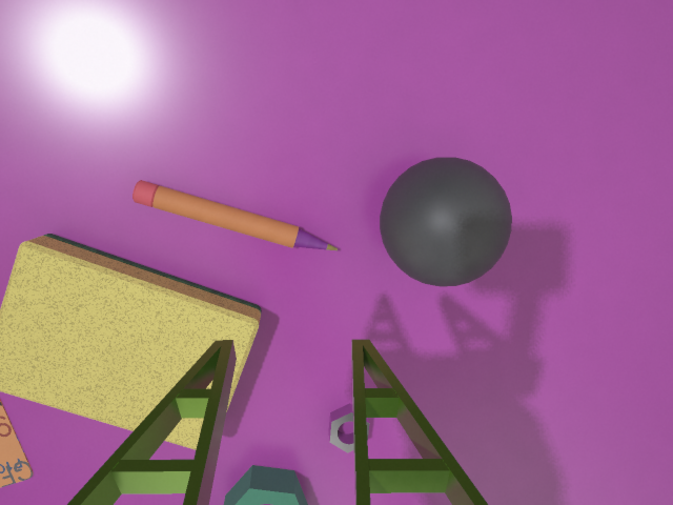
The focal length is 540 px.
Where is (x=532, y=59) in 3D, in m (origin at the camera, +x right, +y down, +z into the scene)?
(0.093, -0.092, 0.256)

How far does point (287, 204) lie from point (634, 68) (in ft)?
0.59

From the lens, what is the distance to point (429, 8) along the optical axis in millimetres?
248

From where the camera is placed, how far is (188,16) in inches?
9.45

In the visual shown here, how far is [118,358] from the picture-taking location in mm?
240

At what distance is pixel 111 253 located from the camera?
0.841 ft

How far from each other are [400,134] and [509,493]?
20.5 cm

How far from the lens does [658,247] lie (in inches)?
10.98

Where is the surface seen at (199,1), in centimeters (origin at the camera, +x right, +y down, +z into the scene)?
(-6.1, -11.1, 23.9)

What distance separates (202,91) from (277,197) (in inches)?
2.31

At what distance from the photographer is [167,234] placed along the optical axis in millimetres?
257

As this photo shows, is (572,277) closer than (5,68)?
No

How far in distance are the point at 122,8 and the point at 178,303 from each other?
0.13 meters

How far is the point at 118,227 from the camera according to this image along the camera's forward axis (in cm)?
25.4

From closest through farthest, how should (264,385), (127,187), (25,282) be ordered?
(25,282), (127,187), (264,385)

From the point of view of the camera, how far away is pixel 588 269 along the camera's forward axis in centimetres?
27.8

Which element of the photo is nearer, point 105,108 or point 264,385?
point 105,108
